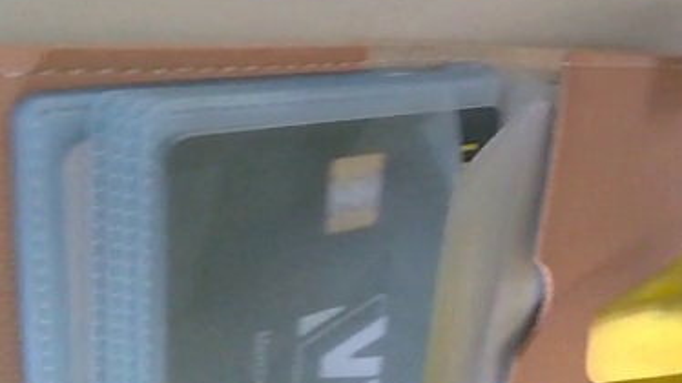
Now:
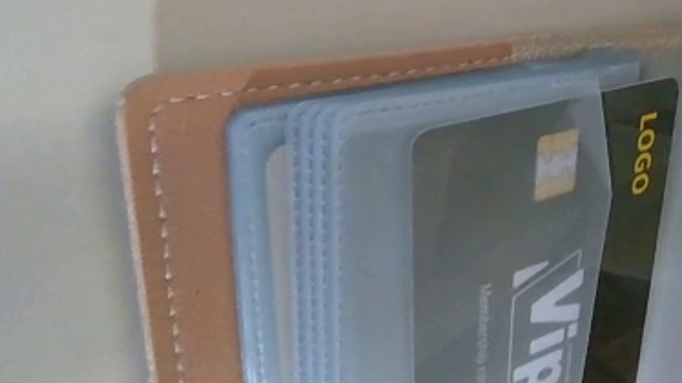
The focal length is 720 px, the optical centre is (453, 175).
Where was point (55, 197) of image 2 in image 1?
out of view
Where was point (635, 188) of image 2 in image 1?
moved
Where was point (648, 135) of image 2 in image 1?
moved
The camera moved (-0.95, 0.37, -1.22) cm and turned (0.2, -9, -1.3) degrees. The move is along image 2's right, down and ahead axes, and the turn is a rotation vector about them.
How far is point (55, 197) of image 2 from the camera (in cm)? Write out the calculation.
Same point in image 1: out of view, so can't triangulate
Depth by eye ≈ 8.7 cm
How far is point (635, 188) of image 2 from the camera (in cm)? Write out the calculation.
Same point in image 1: it moved, so can't triangulate
Depth by eye ≈ 13.2 cm
